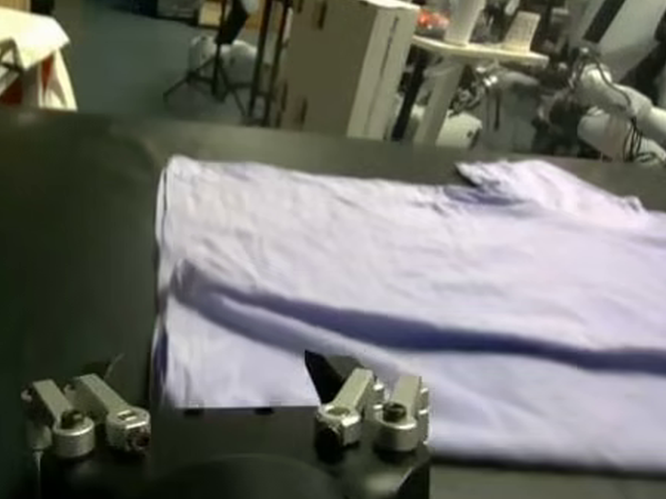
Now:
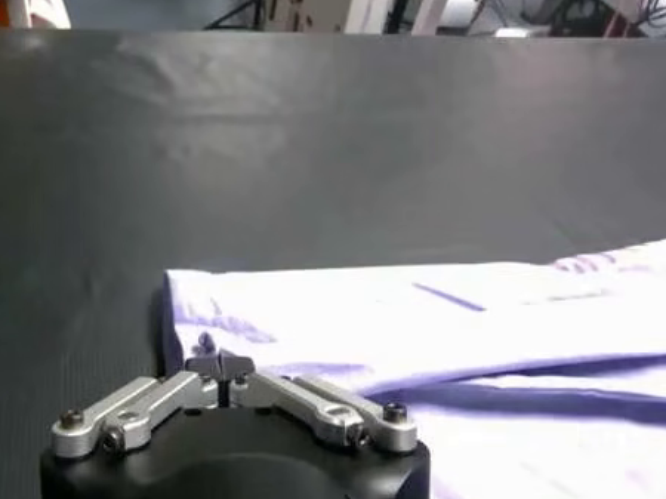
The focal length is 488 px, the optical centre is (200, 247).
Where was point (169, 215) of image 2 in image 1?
[132, 284]
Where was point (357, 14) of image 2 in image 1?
[355, 130]
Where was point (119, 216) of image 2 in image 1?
[76, 281]
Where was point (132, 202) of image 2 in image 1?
[94, 268]
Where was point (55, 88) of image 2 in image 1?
[39, 158]
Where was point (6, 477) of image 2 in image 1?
out of view
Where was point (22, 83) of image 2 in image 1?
[8, 152]
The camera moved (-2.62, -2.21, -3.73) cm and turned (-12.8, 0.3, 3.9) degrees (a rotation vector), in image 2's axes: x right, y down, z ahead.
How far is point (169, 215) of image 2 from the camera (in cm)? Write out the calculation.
Same point in image 1: (132, 284)
Lens distortion: small
With the camera's turn undone = (132, 284) rotated by (12.8, -0.3, -3.9) degrees = (128, 179)
Disparity in x = 128 - 169 = -41 px
Pixels from centre = 128 - 200 = -72 px
Depth = (focal length * move right - pixels from centre * move ahead) / disparity = (488 * (-2.62) - (-72) * (-3.73)) / (-41) = (-1278.56 - 268.56) / (-41) = -1547.12 / (-41) = 37.7 cm
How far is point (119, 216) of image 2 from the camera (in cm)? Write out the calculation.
Same point in image 1: (76, 281)
Lens distortion: small
With the camera's turn undone = (76, 281) rotated by (12.8, -0.3, -3.9) degrees = (71, 180)
Disparity in x = 71 - 119 = -48 px
Pixels from centre = 71 - 200 = -129 px
Depth = (focal length * move right - pixels from centre * move ahead) / disparity = (488 * (-2.62) - (-129) * (-3.73)) / (-48) = (-1278.56 - 481.17) / (-48) = -1759.73 / (-48) = 36.7 cm
